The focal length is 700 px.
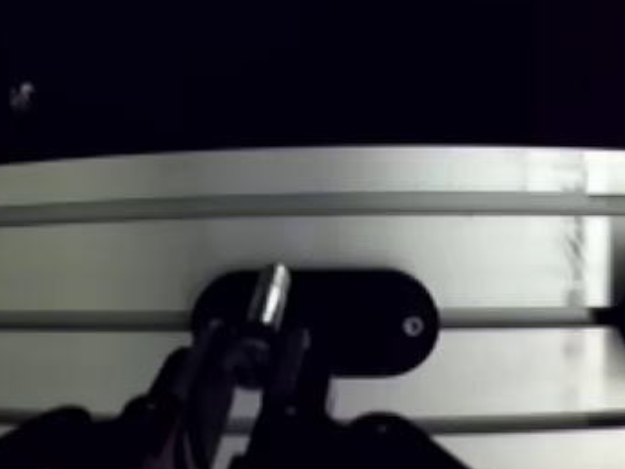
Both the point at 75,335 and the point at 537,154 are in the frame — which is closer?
the point at 537,154

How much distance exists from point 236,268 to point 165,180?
4.9 cm

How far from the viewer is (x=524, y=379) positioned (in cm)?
29.3

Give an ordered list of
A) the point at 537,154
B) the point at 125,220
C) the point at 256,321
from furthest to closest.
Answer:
the point at 125,220
the point at 537,154
the point at 256,321

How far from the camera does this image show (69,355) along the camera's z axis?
0.309 m

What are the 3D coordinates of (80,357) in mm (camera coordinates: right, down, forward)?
(-109, 56, 309)

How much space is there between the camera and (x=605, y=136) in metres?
0.278

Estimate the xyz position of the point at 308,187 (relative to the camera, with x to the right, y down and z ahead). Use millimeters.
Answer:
(-2, -20, 289)

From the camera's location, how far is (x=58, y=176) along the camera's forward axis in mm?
298

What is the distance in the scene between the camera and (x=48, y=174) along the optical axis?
0.298m

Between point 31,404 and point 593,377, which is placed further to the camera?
point 31,404

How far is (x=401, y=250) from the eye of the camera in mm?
290

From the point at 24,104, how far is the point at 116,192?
6.4cm

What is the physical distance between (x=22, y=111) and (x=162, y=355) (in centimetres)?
13.0

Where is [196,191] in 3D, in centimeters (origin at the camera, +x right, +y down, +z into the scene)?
(-4.9, -1.9, 29.3)

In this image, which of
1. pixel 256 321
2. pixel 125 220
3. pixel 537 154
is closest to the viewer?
pixel 256 321

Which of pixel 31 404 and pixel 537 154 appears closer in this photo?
pixel 537 154

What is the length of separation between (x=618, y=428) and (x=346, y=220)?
0.524 ft

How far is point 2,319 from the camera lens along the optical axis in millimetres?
316

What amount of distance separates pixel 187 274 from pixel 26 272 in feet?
0.264

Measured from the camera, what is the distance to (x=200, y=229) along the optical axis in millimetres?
296

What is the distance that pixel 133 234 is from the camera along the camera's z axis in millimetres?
299

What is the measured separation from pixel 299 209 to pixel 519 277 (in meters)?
0.098
